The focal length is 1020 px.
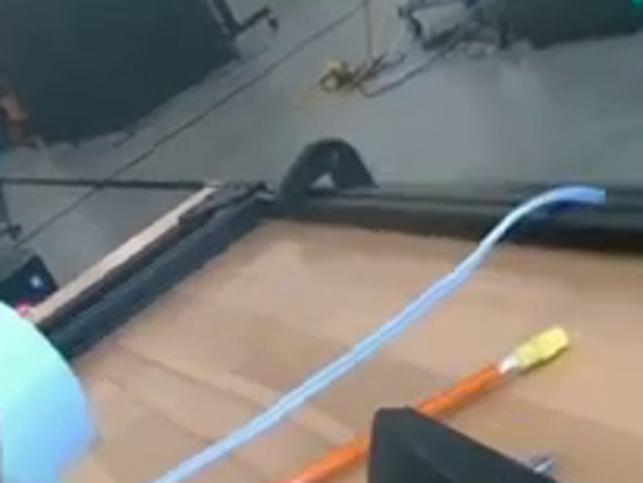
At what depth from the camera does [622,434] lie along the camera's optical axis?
404mm

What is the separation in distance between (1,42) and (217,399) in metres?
3.974

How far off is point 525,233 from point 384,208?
0.451ft

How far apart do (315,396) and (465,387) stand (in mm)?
94

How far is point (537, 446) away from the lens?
42.0 centimetres

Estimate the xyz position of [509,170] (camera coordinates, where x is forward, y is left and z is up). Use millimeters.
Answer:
(2937, -489, 190)

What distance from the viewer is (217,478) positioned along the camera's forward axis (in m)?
0.502

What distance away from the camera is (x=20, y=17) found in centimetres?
423.6

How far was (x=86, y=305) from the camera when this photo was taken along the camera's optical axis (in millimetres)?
790

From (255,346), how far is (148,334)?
13.1 cm

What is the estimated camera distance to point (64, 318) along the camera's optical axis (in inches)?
31.08

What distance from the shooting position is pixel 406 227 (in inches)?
26.53

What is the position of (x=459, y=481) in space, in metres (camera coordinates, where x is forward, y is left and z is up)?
(0.090, -0.011, -0.021)

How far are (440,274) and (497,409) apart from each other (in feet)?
0.498

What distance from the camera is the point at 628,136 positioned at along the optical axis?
2761 mm

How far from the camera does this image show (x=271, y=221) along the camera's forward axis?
81.6 cm

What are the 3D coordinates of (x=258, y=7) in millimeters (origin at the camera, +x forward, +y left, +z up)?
(4485, 289, 1015)

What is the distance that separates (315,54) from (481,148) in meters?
1.456
